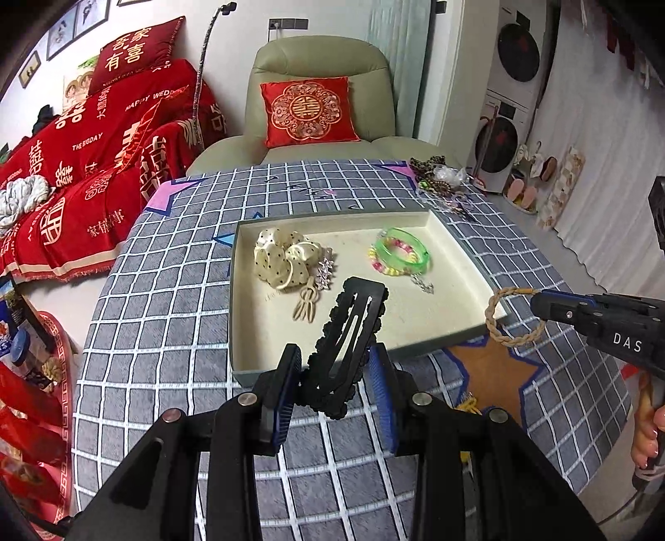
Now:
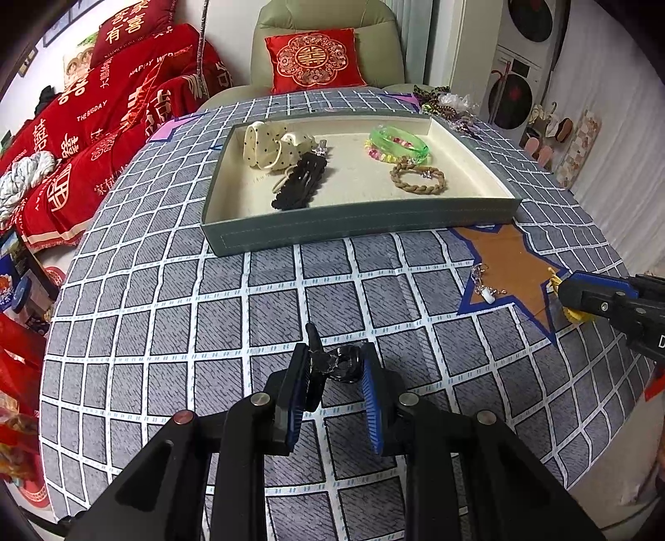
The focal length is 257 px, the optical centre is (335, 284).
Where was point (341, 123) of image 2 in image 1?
[344, 222]
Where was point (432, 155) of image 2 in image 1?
[431, 258]
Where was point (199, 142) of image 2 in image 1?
[201, 226]
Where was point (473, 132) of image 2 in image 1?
[467, 212]
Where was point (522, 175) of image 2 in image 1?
[512, 260]
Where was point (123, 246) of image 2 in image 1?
[140, 353]
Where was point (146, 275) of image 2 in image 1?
[175, 396]
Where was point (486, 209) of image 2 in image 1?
[478, 330]
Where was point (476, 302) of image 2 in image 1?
hidden
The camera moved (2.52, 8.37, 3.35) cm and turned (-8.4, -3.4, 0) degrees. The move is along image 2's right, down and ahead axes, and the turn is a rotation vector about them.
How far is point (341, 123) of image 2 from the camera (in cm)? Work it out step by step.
Same point in image 1: (344, 222)
Lens distortion: too large to triangulate
Depth ≈ 30.6 cm
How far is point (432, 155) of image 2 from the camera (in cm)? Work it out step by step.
Same point in image 1: (431, 258)
Lens distortion: too large to triangulate
Depth ≈ 29.3 cm
